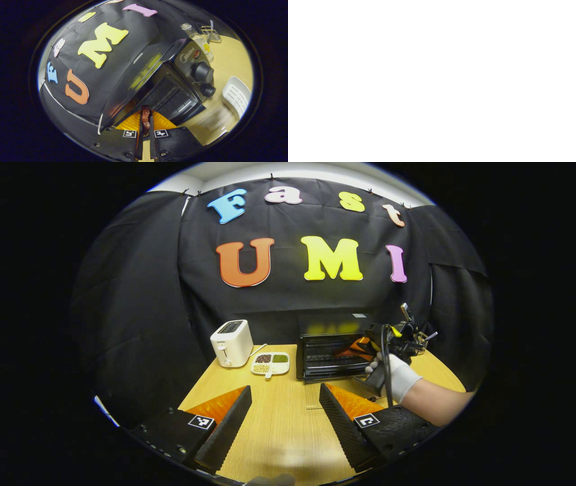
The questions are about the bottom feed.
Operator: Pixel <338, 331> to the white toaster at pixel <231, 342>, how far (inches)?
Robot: I get 14.0 inches.
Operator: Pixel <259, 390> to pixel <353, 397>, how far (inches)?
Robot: I get 15.0 inches.
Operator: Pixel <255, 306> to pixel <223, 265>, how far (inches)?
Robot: I get 11.7 inches.
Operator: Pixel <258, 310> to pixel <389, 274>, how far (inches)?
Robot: I get 32.3 inches.
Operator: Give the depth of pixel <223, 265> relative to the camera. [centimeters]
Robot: It's 61.0 centimeters away.
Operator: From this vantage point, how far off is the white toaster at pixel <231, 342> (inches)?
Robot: About 18.8 inches.
